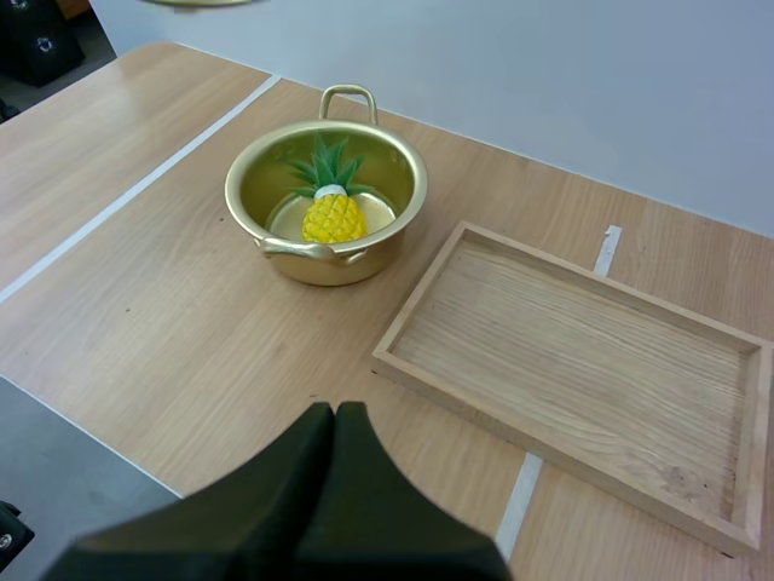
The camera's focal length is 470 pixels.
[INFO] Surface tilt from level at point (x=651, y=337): 1 degree
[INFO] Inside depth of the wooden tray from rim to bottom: 1.6 centimetres
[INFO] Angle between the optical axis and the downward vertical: 36 degrees
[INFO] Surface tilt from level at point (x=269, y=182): 77 degrees
